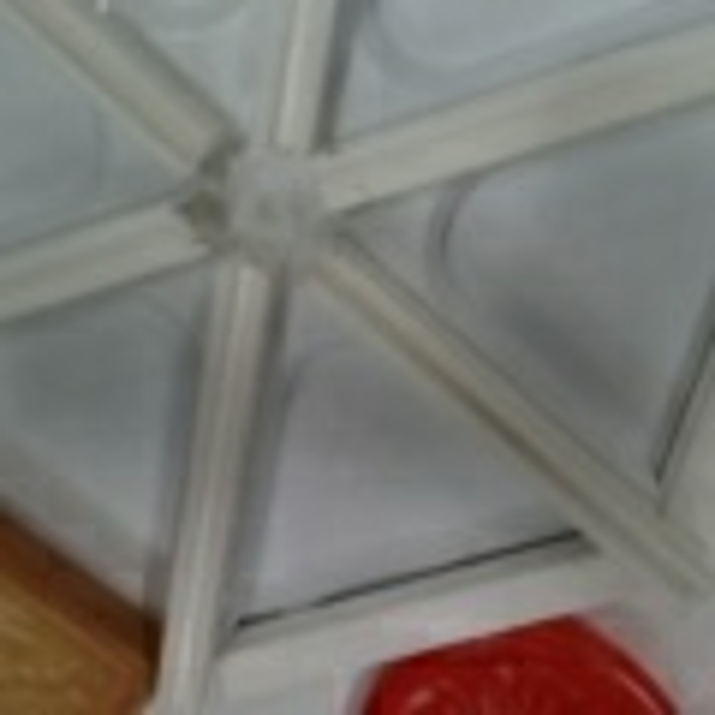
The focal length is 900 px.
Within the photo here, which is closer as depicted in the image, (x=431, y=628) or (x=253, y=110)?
(x=253, y=110)

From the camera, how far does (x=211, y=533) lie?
144mm

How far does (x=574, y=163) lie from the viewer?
140 millimetres

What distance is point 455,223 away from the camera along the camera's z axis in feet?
0.473

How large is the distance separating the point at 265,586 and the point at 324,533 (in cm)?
1.6

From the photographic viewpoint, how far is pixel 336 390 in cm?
15.5

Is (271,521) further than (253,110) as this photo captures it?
Yes

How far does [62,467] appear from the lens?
0.159 metres

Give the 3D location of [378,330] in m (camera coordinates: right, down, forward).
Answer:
(-0.001, -0.008, 0.130)

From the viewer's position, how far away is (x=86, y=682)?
0.523 ft

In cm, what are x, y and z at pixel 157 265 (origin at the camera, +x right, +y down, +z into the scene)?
(-3.3, -1.7, 13.1)

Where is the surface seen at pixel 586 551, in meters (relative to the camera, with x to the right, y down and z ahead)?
(0.034, 0.028, 0.156)

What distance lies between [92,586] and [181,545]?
0.096ft

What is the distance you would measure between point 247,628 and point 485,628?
0.044 m

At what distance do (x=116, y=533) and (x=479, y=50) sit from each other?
4.01 inches

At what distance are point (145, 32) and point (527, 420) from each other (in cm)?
7.8

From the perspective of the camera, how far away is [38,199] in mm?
138

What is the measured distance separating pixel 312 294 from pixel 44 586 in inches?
2.90

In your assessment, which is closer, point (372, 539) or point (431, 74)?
point (431, 74)

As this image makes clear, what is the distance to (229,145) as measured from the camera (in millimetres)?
123

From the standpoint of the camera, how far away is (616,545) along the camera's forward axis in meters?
0.141
